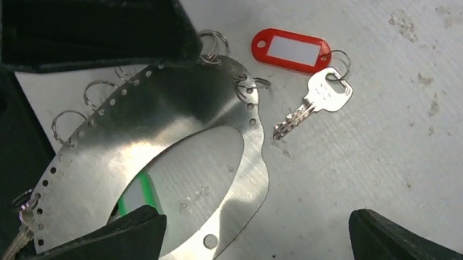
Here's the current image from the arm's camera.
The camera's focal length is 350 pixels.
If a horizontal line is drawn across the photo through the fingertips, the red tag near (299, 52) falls above it.
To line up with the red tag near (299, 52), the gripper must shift right.
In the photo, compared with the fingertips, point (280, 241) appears lower.
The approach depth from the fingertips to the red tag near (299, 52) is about 0.106 m.
